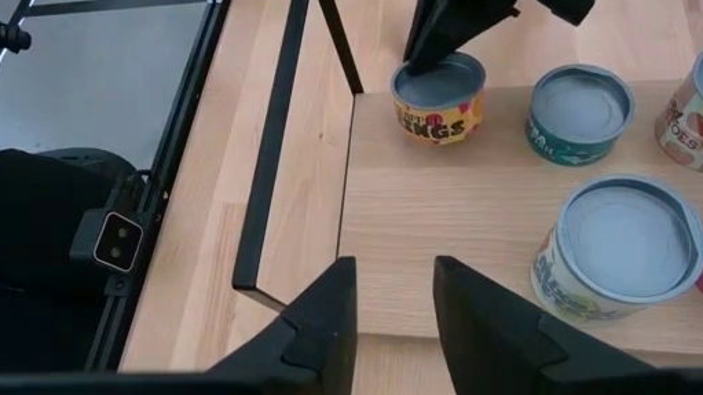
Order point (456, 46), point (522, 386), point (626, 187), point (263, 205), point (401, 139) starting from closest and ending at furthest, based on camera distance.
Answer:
point (522, 386) < point (263, 205) < point (626, 187) < point (456, 46) < point (401, 139)

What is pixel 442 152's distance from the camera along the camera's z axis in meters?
0.344

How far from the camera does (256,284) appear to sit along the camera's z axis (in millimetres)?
183

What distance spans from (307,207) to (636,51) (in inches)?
12.94

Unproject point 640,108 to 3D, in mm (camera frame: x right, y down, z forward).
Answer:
(214, -66, 326)

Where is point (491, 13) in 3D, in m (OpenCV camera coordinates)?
(0.093, -0.121, 0.294)

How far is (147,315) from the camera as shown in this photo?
0.383 metres

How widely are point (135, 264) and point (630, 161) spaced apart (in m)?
0.404

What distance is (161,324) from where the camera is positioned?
0.377 meters

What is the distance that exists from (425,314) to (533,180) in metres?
0.123

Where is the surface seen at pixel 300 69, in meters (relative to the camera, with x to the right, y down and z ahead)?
(-0.053, -0.135, 0.475)

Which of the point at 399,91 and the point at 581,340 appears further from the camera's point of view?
the point at 399,91

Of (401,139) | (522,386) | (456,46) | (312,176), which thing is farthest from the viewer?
(312,176)

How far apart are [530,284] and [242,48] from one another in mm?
393

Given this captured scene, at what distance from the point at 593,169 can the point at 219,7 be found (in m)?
0.453

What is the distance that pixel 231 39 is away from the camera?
1.697ft

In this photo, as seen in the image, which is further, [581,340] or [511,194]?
[511,194]

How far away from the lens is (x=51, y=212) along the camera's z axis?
46.6 centimetres

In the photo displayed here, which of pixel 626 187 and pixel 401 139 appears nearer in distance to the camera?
pixel 626 187

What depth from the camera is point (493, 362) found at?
0.234 ft

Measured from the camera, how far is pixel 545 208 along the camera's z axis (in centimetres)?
30.8

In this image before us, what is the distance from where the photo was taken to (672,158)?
0.305 meters

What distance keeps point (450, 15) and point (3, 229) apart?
493 mm
